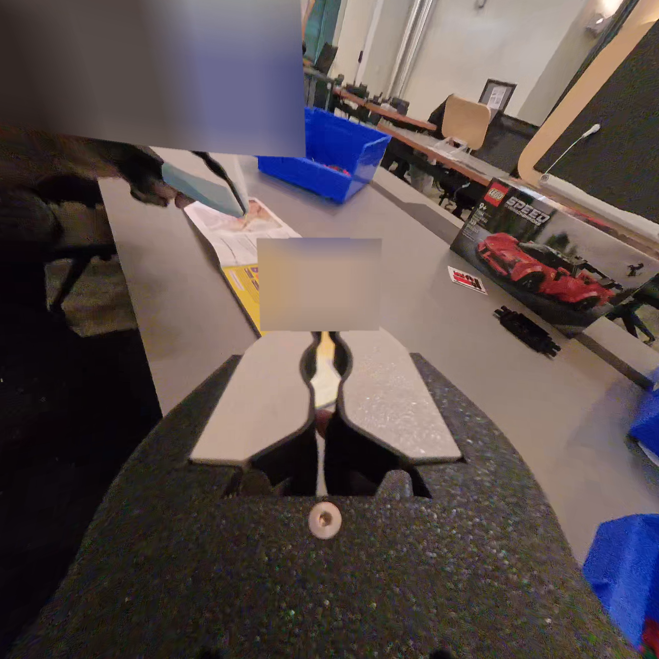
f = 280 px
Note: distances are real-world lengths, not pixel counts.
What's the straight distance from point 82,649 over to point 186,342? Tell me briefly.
About 21.2 centimetres.

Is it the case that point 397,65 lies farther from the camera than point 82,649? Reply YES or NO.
YES

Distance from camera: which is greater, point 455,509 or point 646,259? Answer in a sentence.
My answer is point 646,259.

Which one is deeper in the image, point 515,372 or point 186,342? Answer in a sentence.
I'd go with point 515,372.

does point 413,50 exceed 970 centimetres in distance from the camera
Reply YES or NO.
NO

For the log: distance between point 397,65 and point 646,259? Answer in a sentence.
It's about 637.7 centimetres.

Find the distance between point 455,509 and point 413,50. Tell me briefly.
Roughly 665.4 centimetres.

